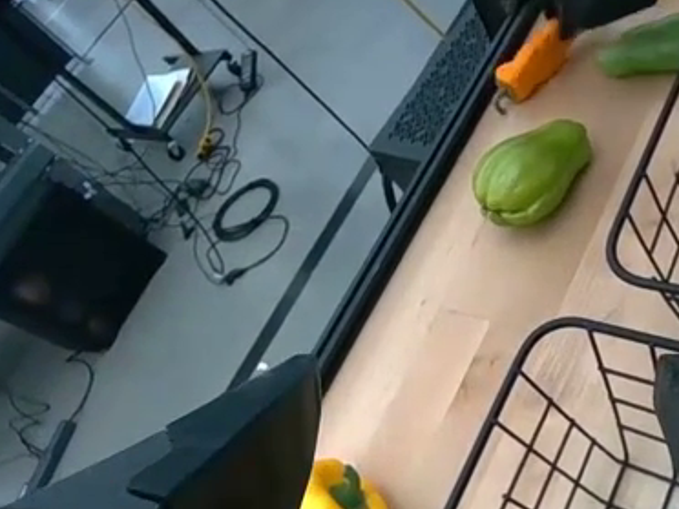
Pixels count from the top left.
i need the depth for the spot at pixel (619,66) 47.1 centimetres
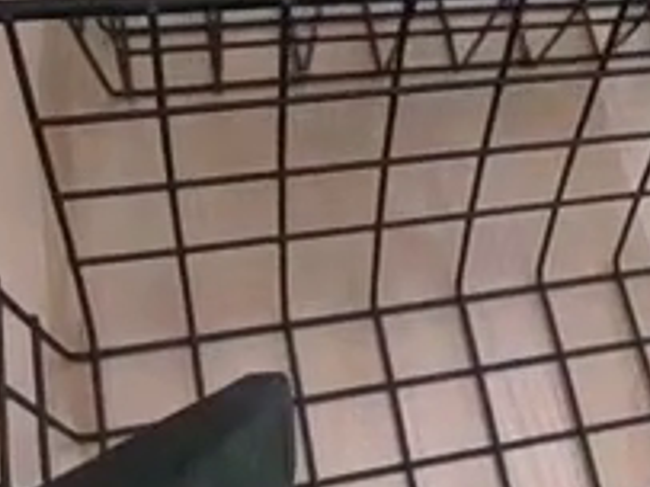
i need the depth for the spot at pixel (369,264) 34.8 centimetres
